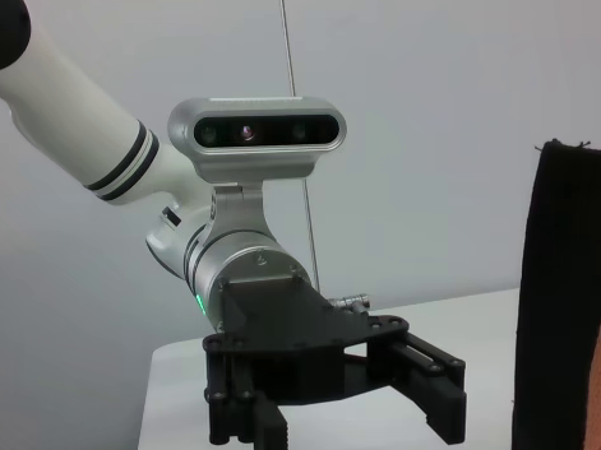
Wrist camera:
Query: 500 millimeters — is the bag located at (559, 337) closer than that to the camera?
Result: Yes.
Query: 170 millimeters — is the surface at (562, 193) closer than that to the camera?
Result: No.
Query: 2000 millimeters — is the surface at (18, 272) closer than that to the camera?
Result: Yes.
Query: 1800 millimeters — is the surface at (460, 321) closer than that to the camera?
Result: Yes.
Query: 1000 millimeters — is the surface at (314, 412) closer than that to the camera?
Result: Yes.
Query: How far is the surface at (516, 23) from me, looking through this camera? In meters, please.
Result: That's 0.901 meters.
